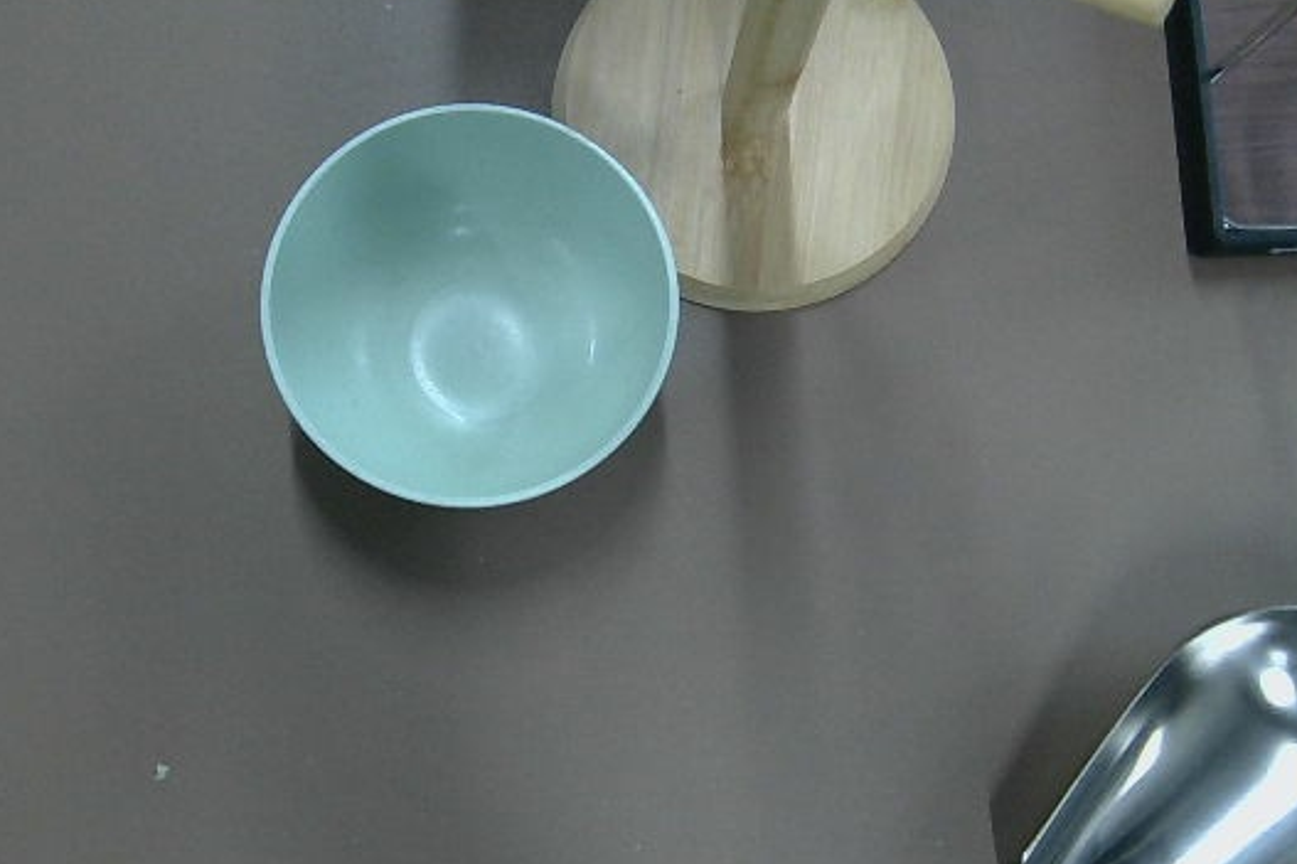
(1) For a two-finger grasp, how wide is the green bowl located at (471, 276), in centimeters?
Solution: Roughly 13.4cm.
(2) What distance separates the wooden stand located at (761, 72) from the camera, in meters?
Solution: It's roughly 0.375m from the lens.
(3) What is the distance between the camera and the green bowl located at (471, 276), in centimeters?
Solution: Close to 41.4cm.
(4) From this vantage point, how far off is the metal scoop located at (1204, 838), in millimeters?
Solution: That's 385mm.
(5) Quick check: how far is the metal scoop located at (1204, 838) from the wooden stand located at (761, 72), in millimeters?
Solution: Close to 297mm.
